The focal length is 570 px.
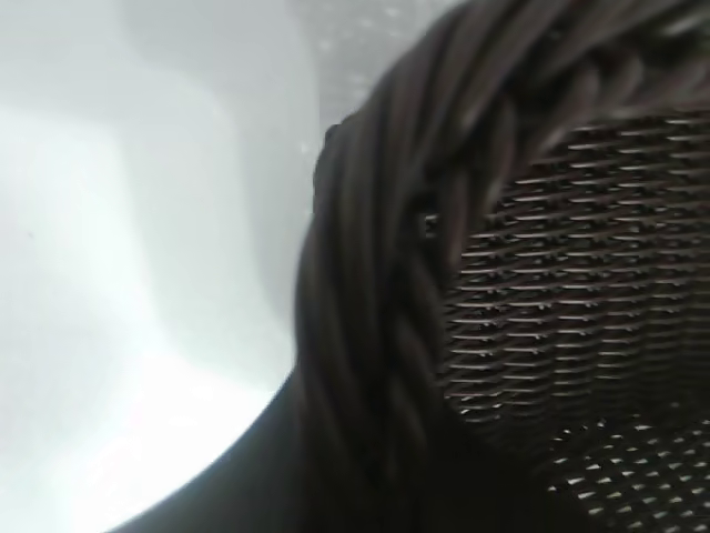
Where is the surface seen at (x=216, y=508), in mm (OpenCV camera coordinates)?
(-16, 28, 63)

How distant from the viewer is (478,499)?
6.6 cm

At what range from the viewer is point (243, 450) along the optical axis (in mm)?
79

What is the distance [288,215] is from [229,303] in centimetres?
3.4

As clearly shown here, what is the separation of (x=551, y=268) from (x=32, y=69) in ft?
0.580

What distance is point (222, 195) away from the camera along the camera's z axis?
0.173m

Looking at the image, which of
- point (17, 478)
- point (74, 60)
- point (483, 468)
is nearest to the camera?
point (483, 468)

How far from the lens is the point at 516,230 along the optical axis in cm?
20.6

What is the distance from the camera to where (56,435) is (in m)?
0.180

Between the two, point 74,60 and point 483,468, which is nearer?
point 483,468

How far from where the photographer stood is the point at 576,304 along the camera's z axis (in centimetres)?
22.0

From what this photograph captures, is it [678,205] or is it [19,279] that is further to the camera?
[678,205]

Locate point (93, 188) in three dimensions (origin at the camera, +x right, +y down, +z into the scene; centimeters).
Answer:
(-7.6, -1.8, 16.3)

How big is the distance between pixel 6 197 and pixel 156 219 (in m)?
0.039

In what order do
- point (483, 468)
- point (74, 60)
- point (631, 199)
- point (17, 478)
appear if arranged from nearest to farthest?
point (483, 468) → point (74, 60) → point (17, 478) → point (631, 199)

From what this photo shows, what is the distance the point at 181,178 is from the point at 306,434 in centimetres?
10.8

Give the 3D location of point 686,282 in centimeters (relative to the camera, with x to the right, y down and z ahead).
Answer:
(12.8, 1.2, 22.8)

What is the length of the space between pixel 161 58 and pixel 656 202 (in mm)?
179

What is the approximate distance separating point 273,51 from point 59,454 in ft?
0.462

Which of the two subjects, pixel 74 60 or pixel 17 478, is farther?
pixel 17 478

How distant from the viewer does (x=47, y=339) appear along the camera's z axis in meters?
0.171

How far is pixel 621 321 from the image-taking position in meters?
0.225

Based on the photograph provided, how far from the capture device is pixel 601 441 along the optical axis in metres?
0.227
